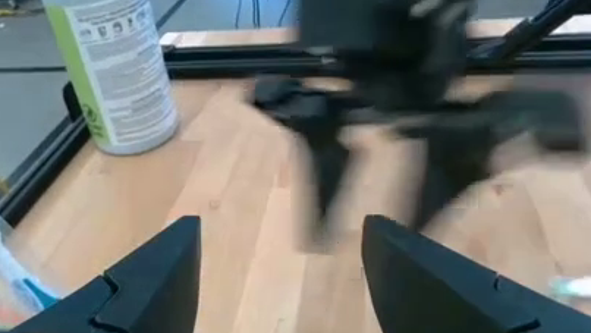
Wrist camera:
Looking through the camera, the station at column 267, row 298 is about 373 millimeters away.
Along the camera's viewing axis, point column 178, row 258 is 81 millimeters out.
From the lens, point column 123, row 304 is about 64 millimeters away.
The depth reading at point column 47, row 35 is 3217 millimeters.
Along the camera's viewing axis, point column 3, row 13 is 3692 millimeters out.
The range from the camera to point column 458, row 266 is 83 millimeters.
